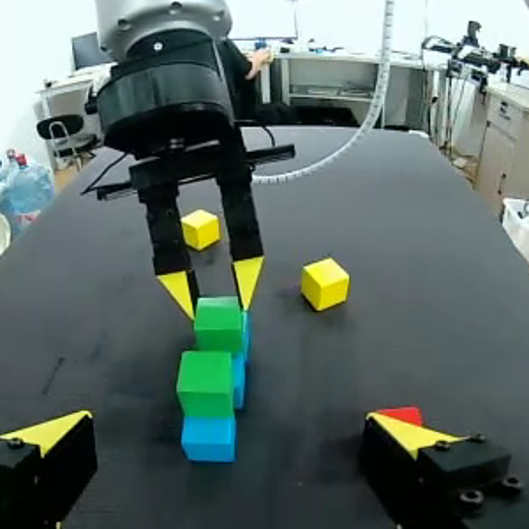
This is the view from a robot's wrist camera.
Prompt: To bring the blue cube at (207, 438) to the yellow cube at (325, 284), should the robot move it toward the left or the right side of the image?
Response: right

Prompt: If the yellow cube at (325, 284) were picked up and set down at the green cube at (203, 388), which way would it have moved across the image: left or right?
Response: left

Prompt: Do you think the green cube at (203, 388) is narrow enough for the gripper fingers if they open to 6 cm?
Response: Yes.

